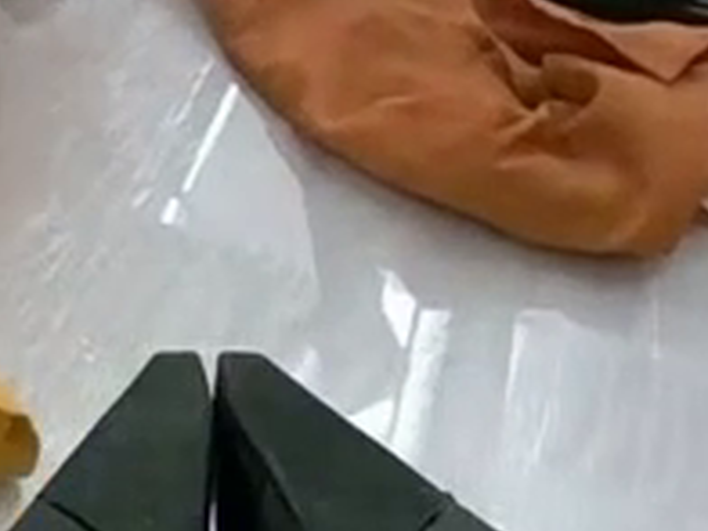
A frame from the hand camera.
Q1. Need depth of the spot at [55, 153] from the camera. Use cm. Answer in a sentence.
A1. The camera is 49.9 cm from the spot at [55, 153].

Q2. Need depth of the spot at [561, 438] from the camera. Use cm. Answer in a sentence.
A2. The camera is 44.1 cm from the spot at [561, 438].

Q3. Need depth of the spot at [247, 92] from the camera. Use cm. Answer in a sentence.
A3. The camera is 56.0 cm from the spot at [247, 92].

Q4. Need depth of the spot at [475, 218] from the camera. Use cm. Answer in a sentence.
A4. The camera is 52.3 cm from the spot at [475, 218].

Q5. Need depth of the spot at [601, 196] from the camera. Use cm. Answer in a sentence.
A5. The camera is 50.2 cm from the spot at [601, 196].

